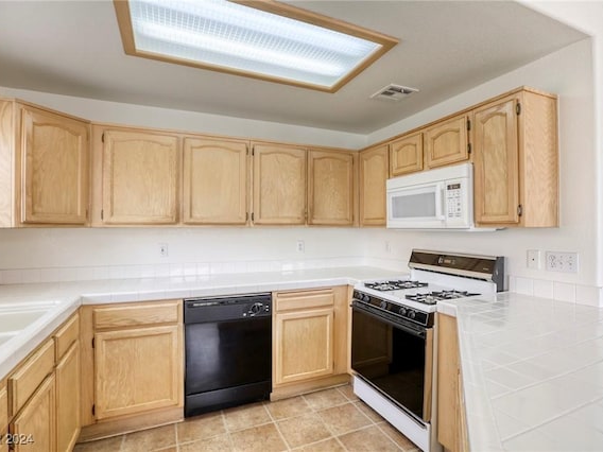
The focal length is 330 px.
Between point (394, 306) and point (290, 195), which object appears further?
point (290, 195)

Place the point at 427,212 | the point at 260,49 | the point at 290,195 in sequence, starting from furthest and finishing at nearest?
the point at 290,195, the point at 427,212, the point at 260,49

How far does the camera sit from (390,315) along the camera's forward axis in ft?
6.95

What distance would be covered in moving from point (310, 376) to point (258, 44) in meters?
2.33

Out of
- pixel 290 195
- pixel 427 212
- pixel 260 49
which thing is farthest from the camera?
pixel 290 195

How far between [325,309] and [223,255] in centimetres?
103

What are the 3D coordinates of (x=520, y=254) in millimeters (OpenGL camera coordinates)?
(1377, -176, -2037)

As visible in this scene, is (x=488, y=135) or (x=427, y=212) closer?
(x=488, y=135)

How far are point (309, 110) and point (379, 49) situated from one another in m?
1.09

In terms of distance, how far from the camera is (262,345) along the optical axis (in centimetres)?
244

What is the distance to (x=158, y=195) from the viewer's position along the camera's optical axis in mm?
2540

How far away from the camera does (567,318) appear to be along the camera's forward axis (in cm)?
148

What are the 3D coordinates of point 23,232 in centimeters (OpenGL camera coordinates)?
(-200, -5, -247)

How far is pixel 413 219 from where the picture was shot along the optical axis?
246 centimetres

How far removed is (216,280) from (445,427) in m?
1.78

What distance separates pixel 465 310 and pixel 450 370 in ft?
1.16

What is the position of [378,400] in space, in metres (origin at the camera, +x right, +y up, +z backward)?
(0.53, -1.20, -2.28)

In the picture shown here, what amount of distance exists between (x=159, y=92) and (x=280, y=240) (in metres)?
1.58

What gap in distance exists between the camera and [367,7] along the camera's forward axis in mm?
1503

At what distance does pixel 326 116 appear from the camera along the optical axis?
3001 mm

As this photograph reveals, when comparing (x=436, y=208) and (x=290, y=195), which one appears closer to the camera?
(x=436, y=208)

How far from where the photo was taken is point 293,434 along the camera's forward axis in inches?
83.9

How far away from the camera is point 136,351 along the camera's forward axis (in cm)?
216
